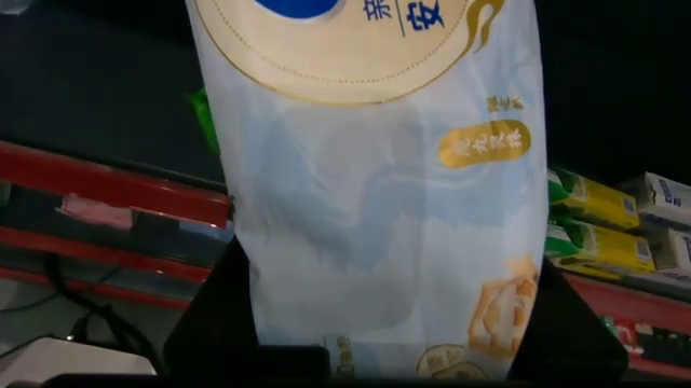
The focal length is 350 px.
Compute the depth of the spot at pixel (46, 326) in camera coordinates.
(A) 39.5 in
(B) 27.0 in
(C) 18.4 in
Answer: (A) 39.5 in
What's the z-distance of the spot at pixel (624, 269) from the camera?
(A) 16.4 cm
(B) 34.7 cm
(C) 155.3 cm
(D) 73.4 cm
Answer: (B) 34.7 cm
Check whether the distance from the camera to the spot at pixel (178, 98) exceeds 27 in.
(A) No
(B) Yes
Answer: (A) No
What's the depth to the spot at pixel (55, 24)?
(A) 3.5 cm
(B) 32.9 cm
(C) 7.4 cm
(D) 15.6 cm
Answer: (B) 32.9 cm
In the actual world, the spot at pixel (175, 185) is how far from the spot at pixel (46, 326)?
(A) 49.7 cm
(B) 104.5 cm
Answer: (B) 104.5 cm
